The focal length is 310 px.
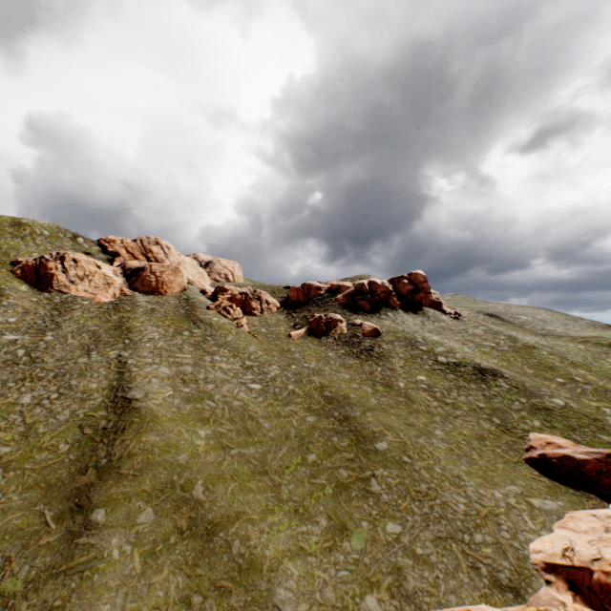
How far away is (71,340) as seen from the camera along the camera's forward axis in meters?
36.1

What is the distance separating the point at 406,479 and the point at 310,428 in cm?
929

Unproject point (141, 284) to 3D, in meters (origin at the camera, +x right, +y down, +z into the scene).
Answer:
(-28.20, -3.70, 52.62)

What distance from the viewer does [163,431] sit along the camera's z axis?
2494 cm

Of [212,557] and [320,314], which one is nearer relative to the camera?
[212,557]

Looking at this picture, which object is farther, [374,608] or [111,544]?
[111,544]

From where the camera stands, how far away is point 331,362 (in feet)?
137

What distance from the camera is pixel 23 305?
40688 mm

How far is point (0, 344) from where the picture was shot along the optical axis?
33.3 meters

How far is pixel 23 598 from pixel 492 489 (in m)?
29.3

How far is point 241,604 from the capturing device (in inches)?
617

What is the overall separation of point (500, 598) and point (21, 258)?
230 feet

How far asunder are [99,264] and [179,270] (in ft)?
42.7

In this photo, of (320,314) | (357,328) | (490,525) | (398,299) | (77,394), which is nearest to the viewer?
(490,525)

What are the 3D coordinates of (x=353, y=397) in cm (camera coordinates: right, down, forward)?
(531, 1015, 3366)

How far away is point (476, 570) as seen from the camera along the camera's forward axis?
1772 centimetres

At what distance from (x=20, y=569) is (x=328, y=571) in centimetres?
1639

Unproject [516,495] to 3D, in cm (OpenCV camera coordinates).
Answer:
(1598, 1438, 2319)

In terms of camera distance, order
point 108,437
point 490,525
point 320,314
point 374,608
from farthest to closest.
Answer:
point 320,314 → point 108,437 → point 490,525 → point 374,608

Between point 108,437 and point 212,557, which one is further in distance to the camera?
point 108,437

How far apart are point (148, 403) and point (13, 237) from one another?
53261mm

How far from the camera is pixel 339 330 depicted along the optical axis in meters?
49.1

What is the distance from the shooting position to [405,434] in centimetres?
2802
